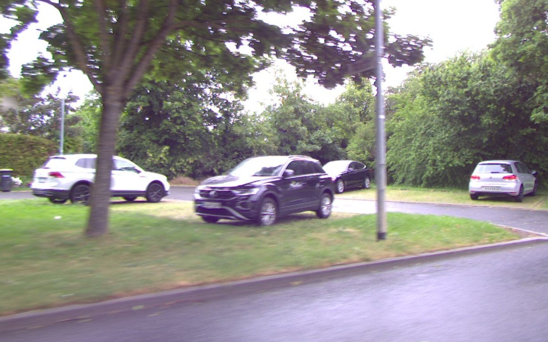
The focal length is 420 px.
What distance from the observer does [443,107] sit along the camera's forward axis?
1896 centimetres

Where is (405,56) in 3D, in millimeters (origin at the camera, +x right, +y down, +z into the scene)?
(2392, -1995, 7609)

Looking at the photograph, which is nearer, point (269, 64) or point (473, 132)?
point (269, 64)

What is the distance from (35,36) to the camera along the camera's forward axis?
736cm

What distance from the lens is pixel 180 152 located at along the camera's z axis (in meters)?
29.0

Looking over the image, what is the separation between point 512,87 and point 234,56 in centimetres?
1372

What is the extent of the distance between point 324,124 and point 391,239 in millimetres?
30557

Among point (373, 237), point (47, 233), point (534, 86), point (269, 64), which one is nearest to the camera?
point (373, 237)

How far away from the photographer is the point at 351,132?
38.8 meters

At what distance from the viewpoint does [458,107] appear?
1849 cm

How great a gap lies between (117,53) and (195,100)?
22463mm

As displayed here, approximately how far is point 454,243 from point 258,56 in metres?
5.25

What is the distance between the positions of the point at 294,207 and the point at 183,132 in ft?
67.0

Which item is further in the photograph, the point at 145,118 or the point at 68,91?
the point at 145,118

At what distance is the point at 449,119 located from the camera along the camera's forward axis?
66.4 ft

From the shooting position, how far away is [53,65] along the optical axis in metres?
8.85

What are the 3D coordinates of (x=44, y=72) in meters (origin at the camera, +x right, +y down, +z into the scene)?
(-4.92, -2.04, 8.99)

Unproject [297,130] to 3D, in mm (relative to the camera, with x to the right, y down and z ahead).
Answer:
(1943, -3208, 34746)

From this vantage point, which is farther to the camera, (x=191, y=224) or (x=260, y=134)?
(x=260, y=134)

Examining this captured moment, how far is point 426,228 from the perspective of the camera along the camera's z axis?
8123 mm

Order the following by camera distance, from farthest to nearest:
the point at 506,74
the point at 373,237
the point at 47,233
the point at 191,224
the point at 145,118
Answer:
1. the point at 145,118
2. the point at 506,74
3. the point at 191,224
4. the point at 47,233
5. the point at 373,237

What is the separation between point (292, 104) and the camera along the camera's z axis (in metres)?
35.1

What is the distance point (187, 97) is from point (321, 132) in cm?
1280
